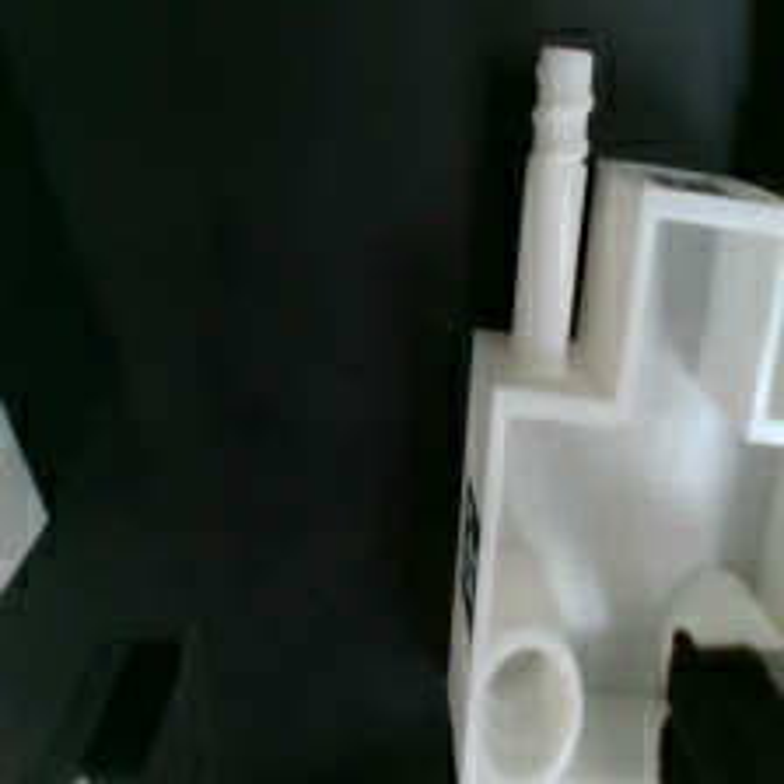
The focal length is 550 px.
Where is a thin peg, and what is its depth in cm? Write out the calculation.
Position in the image: (561, 194)
Opposite edges: (522, 207), (581, 213)
Apparent size = √((581 - 522)² + (213 - 207)²) = 59 px
Physical size ≈ 1.5 cm
Depth = focal length · physical size / apparent size = 550 · 1.5 / 59 = 14.0 cm
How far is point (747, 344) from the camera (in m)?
0.14
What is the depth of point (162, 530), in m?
0.17
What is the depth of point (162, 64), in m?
0.15
